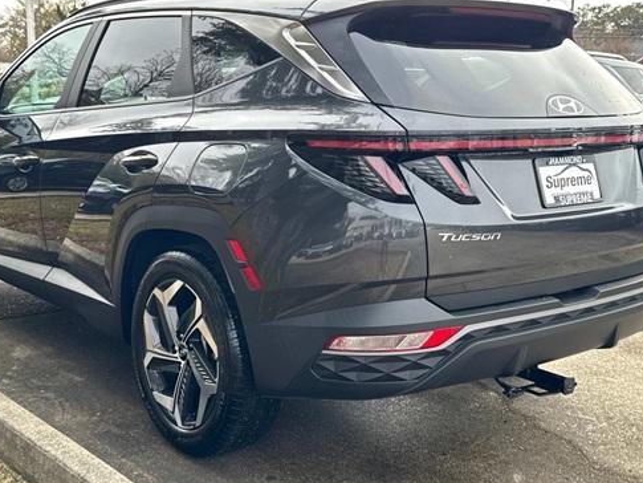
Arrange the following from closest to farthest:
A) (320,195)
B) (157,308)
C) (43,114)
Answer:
(320,195) < (157,308) < (43,114)

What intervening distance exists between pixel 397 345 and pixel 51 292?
6.73 ft

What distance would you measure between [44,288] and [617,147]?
8.73 feet

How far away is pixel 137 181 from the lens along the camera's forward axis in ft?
10.3

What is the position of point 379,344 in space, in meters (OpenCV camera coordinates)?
(0.18, 0.31, 2.49)

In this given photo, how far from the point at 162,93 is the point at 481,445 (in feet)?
6.37

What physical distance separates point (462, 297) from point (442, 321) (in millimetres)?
113

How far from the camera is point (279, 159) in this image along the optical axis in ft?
8.53

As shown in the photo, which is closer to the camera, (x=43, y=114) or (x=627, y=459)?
(x=627, y=459)

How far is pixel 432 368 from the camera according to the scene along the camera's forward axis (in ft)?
8.32

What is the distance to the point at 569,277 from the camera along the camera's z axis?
2.80 meters

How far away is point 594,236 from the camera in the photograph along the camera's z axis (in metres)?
2.83

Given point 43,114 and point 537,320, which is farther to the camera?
point 43,114

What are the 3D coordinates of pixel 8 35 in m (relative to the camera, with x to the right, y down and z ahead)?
(-18.48, -12.17, 47.00)

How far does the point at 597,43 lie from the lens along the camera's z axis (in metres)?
64.3

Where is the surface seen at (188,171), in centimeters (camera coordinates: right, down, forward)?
(-48, -25, 290)

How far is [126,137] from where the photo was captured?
328 cm

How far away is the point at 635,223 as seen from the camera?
118 inches

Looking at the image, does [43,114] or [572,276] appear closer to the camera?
[572,276]

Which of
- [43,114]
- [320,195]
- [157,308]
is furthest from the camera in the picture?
[43,114]

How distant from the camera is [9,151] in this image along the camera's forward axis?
161 inches

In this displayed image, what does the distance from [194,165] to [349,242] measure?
75 centimetres

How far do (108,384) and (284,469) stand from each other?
1178mm
